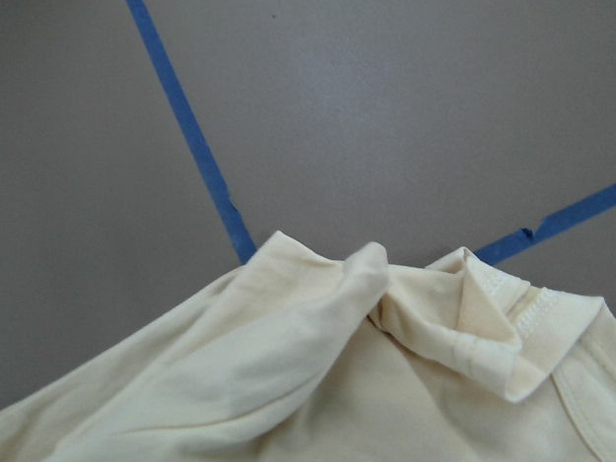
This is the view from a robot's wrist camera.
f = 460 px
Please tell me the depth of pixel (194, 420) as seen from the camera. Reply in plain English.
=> The camera sees pixel (194, 420) at a depth of 18.5 cm.
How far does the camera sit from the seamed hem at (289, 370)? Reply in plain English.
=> Relative to the camera, the seamed hem at (289, 370) sits at a depth of 18.5 cm.
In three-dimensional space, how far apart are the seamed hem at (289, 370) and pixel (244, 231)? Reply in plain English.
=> A string stretched from the seamed hem at (289, 370) to pixel (244, 231) would measure 8.1 cm.
